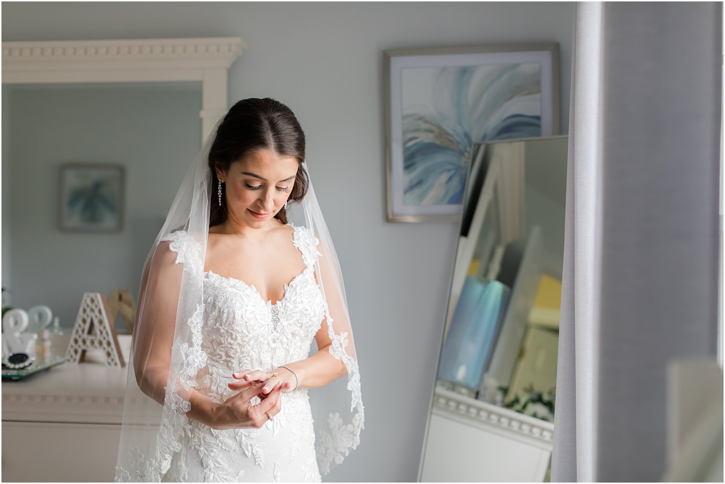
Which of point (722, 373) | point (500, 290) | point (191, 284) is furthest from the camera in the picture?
point (500, 290)

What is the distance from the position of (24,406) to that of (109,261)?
2.19ft

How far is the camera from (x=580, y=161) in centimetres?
69

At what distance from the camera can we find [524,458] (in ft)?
6.77

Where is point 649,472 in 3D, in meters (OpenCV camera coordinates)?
(0.17, 0.14, 0.31)

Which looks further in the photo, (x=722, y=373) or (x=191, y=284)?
(x=191, y=284)

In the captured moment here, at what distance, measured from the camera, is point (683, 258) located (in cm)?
31

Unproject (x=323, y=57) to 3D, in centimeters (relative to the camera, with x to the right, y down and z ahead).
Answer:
(-17, -82, 232)

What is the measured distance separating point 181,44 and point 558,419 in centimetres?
214

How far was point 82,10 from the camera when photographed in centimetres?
236

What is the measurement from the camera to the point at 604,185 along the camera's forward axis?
0.34 meters

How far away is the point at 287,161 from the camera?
1.49 m

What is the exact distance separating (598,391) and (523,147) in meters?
1.95

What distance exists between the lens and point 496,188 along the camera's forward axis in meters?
2.17

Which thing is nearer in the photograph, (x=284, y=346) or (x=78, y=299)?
(x=284, y=346)

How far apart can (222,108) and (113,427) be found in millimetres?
1377

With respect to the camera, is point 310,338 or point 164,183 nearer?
point 310,338

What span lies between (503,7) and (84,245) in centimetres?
215

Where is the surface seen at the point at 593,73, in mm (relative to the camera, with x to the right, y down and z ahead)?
(286, -208, 645)

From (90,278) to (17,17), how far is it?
123 centimetres

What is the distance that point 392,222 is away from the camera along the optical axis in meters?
2.32

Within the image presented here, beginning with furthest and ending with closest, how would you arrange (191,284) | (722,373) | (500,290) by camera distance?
1. (500,290)
2. (191,284)
3. (722,373)

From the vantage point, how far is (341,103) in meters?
2.32
